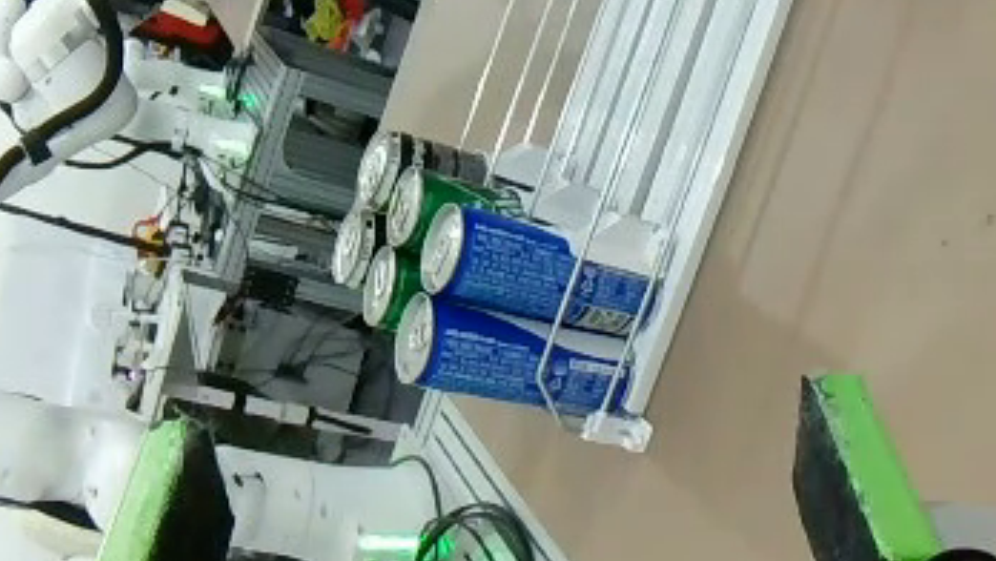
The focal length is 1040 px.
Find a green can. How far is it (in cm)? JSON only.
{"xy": [390, 287], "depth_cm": 62.4}
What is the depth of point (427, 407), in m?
1.226
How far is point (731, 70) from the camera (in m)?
0.611
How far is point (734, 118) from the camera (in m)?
0.590
